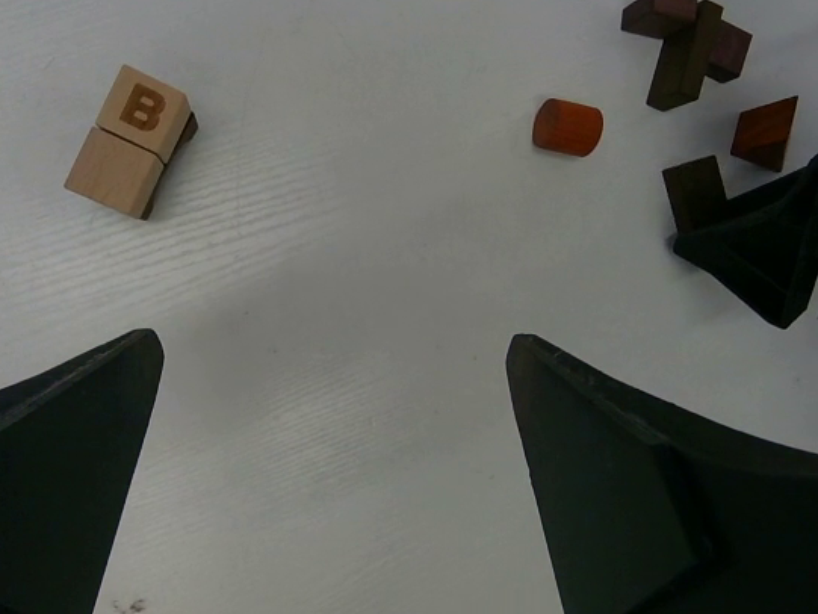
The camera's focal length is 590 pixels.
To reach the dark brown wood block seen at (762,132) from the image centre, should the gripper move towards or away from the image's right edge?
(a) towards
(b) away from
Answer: a
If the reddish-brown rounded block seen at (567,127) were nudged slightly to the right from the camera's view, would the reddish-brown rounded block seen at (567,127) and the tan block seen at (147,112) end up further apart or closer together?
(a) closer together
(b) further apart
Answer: b
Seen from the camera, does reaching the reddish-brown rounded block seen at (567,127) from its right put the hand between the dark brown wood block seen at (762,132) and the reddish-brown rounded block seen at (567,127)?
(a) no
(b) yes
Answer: b
